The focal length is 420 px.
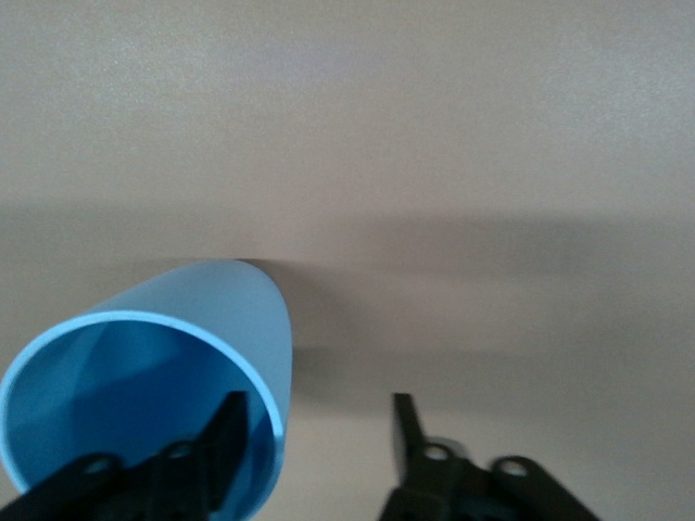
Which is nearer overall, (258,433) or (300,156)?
(258,433)

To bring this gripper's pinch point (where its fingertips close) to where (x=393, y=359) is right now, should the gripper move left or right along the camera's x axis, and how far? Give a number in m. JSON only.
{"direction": "right", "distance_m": 0.034}

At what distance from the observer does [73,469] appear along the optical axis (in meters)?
0.103

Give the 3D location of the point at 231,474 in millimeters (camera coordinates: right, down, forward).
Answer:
(-39, 71, 139)

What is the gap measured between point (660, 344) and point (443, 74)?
0.592ft

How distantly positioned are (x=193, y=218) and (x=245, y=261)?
32 millimetres

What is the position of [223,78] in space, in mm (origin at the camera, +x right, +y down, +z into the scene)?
(-57, -83, 188)

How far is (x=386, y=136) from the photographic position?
19.4 cm

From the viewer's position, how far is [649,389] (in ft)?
0.746

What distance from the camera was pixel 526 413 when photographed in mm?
232

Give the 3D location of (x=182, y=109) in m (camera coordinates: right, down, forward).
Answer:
(-0.077, -0.070, 0.192)

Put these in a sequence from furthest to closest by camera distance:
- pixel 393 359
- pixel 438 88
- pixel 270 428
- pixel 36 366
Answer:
pixel 393 359
pixel 438 88
pixel 270 428
pixel 36 366

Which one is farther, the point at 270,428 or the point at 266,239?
the point at 266,239

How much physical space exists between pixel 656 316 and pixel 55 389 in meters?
0.267

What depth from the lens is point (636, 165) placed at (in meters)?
0.197

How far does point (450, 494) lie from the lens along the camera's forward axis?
9.4cm

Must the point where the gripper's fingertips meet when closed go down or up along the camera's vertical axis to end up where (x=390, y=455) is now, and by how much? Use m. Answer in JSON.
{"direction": "down", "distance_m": 0.051}

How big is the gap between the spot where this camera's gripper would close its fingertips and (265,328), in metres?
0.045

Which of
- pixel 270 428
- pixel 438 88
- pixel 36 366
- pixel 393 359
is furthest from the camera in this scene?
pixel 393 359

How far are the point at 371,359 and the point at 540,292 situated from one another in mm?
93

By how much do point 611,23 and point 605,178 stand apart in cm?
6.7

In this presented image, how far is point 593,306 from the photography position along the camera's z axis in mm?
215

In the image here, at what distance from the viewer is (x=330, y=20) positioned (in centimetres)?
18.2

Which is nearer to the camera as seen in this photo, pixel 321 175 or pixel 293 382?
pixel 321 175

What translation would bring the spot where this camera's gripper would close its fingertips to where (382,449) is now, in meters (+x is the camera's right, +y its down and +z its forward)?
(0.029, 0.047, 0.075)

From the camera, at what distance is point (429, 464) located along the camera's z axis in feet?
0.357

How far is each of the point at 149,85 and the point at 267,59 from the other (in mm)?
55
